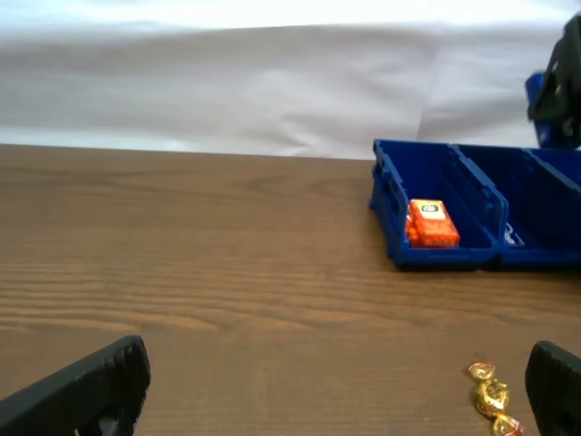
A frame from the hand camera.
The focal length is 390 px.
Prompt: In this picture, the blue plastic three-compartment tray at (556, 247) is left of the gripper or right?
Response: right

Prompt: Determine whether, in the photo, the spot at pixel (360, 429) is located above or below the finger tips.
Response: below

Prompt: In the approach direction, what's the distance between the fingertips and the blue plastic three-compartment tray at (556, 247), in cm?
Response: 31.3

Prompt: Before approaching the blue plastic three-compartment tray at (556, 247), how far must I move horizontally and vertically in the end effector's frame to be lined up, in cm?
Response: 22.9 to the right, then 14.5 down

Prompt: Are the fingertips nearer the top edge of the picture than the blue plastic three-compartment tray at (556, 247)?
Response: no

